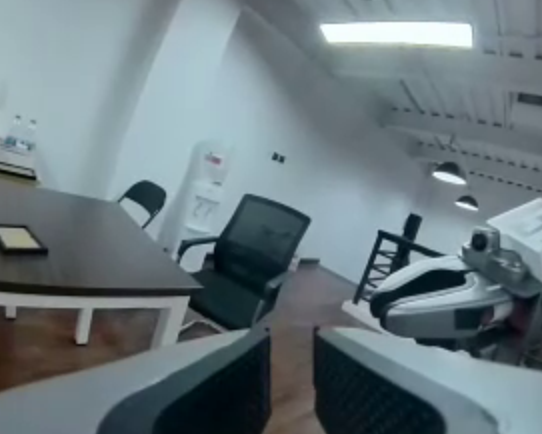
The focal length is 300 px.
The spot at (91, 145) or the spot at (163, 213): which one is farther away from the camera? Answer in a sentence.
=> Ranking the spot at (91, 145) and the spot at (163, 213) by depth, the farther comes out as the spot at (163, 213).
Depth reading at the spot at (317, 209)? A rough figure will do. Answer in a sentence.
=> Seen from the camera, the spot at (317, 209) lies at a depth of 3.9 meters.
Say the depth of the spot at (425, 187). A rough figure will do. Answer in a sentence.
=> Along the camera's viewing axis, the spot at (425, 187) is 4.4 meters out.
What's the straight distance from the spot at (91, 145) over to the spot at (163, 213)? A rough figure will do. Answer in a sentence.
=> A straight line from the spot at (91, 145) to the spot at (163, 213) would be 0.7 meters long.
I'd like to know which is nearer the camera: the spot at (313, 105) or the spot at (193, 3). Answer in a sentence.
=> When the spot at (313, 105) and the spot at (193, 3) are compared by distance to the camera, the closer is the spot at (193, 3).
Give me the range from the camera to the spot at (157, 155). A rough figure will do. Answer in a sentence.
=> Seen from the camera, the spot at (157, 155) lies at a depth of 2.1 meters.
